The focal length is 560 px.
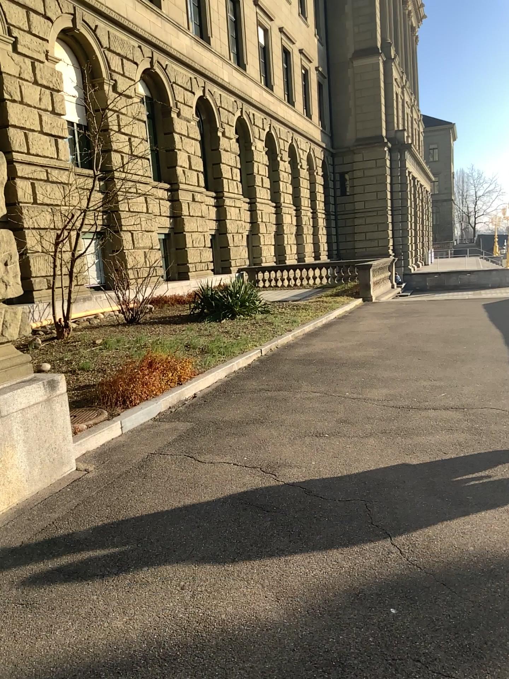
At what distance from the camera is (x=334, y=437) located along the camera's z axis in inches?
172

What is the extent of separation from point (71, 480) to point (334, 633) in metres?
2.20

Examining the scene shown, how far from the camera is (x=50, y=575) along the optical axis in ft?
8.79

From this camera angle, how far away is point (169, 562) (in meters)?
2.73

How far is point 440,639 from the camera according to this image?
2158 mm

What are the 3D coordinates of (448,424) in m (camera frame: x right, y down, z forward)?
(1.55, 0.74, 4.49)

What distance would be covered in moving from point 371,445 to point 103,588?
2.27 meters

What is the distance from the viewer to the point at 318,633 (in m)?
2.20

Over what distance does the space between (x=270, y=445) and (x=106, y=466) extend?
3.97ft

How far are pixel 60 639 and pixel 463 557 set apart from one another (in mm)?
1832

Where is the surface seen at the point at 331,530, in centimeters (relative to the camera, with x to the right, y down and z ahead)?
(41, 105, 297)

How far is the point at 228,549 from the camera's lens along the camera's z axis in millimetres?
2824

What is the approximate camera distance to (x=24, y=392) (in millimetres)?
3562

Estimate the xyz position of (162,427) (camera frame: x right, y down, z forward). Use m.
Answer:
(-0.79, 0.82, 4.86)

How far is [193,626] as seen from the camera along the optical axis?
89.4 inches

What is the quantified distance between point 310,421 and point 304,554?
6.80 feet

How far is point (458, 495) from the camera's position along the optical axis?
3.30m
